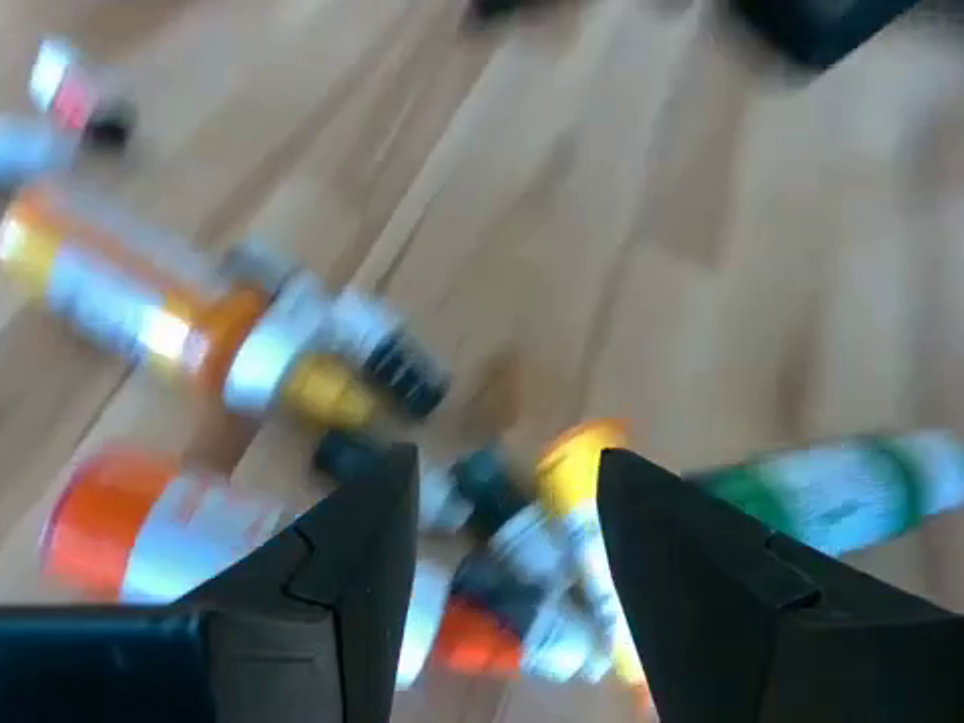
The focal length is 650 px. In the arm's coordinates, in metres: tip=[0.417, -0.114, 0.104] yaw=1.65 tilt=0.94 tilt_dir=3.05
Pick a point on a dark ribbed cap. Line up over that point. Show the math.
Dark ribbed cap: pixel (406, 374)
Spot straight below the gripper: (435, 589)
Gap right in the picture ~ -0.011 m
Gap up in the picture ~ 0.067 m
Picture right, in the arm's axes = (cos(yaw), sin(yaw)) = (cos(1.65), sin(1.65)) = (-0.079, 0.997)
Picture up, in the arm's axes = (-sin(yaw), cos(yaw)) = (-0.997, -0.079)
Move = gap right * picture right + gap up * picture up = -0.011 * (-0.079, 0.997) + 0.067 * (-0.997, -0.079) = (-0.066, -0.016) m
Goal = tip + move = (0.417, -0.114) + (-0.066, -0.016) = (0.351, -0.130) m
Length of the move = sqrt((-0.066)**2 + (-0.016)**2) = 0.068 m
Lined up before moving (within 0.02 m)? 0.068 >= 0.02, so no
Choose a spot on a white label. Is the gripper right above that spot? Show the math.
White label: pixel (828, 489)
Spot straight below the gripper: (435, 589)
Gap right in the picture ~ 0.118 m
Gap up in the picture ~ 0.033 m
Picture right, in the arm's axes = (cos(yaw), sin(yaw)) = (cos(1.65), sin(1.65)) = (-0.079, 0.997)
Picture up, in the arm's axes = (-sin(yaw), cos(yaw)) = (-0.997, -0.079)
Move = gap right * picture right + gap up * picture up = 0.118 * (-0.079, 0.997) + 0.033 * (-0.997, -0.079) = (-0.042, 0.115) m
Goal = tip + move = (0.417, -0.114) + (-0.042, 0.115) = (0.375, 0.001) m
Length of the move = sqrt((-0.042)**2 + 0.115**2) = 0.122 m
Lined up (within 0.02 m)? 0.122 >= 0.02, so no
